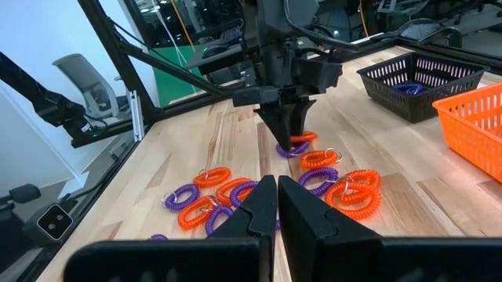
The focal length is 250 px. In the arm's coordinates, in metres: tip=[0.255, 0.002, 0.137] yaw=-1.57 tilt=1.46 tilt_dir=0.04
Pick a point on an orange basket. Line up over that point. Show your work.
Orange basket: pixel (469, 110)
Spot straight below the gripper: below the picture
Gap right in the picture ≈ 0.217 m
Gap up in the picture ≈ 0.192 m
Picture right, in the arm's axes = (cos(yaw), sin(yaw)) = (cos(-1.57), sin(-1.57)) = (0.001, -1.000)
Picture up, in the arm's axes = (-sin(yaw), cos(yaw)) = (1.000, 0.001)
Move = gap right × picture right + gap up × picture up = 0.217 × (0.001, -1.000) + 0.192 × (1.000, 0.001) = (0.192, -0.217) m
Goal = tip + move = (0.255, 0.002) + (0.192, -0.217) = (0.447, -0.215) m
Distance to move = √(0.192² + (-0.217)²) = 0.290 m
Lined up before the move (within 0.02 m)? 0.290 ≥ 0.02, so no
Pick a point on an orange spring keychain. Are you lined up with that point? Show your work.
Orange spring keychain: pixel (215, 176)
Spot straight below the gripper: below the picture
Gap right in the picture ≈ -0.124 m
Gap up in the picture ≈ 0.252 m
Picture right, in the arm's axes = (cos(yaw), sin(yaw)) = (cos(-1.57), sin(-1.57)) = (0.001, -1.000)
Picture up, in the arm's axes = (-sin(yaw), cos(yaw)) = (1.000, 0.001)
Move = gap right × picture right + gap up × picture up = -0.124 × (0.001, -1.000) + 0.252 × (1.000, 0.001) = (0.252, 0.124) m
Goal = tip + move = (0.255, 0.002) + (0.252, 0.124) = (0.507, 0.126) m
Distance to move = √(0.252² + 0.124²) = 0.281 m
Lined up (within 0.02 m)? 0.281 ≥ 0.02, so no
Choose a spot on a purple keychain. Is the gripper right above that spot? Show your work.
Purple keychain: pixel (169, 200)
Spot straight below the gripper: below the picture
Gap right in the picture ≈ -0.191 m
Gap up in the picture ≈ 0.213 m
Picture right, in the arm's axes = (cos(yaw), sin(yaw)) = (cos(-1.57), sin(-1.57)) = (0.001, -1.000)
Picture up, in the arm's axes = (-sin(yaw), cos(yaw)) = (1.000, 0.001)
Move = gap right × picture right + gap up × picture up = -0.191 × (0.001, -1.000) + 0.213 × (1.000, 0.001) = (0.213, 0.191) m
Goal = tip + move = (0.255, 0.002) + (0.213, 0.191) = (0.468, 0.193) m
Distance to move = √(0.213² + 0.191²) = 0.286 m
Lined up (within 0.02 m)? 0.286 ≥ 0.02, so no
